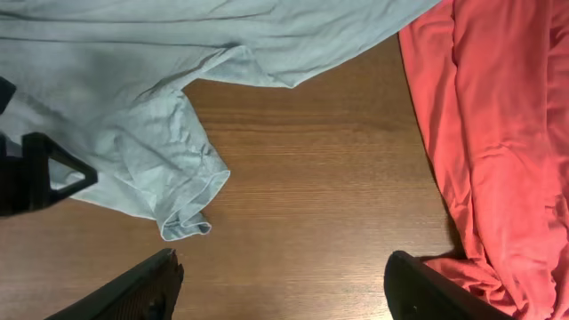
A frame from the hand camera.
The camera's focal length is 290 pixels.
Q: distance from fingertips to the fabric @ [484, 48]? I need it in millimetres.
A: 412
